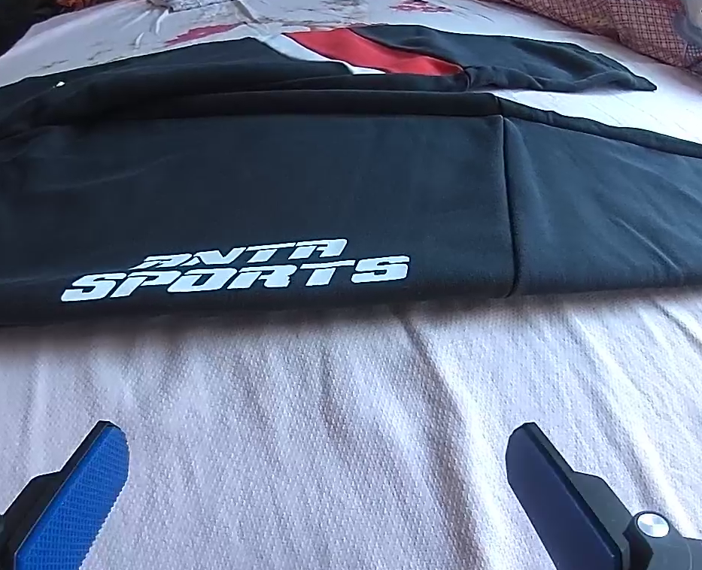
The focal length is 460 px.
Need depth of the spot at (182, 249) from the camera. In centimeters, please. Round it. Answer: About 21 cm.
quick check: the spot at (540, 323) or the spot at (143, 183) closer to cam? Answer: The spot at (540, 323).
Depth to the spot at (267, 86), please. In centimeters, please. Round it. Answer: About 32 cm.
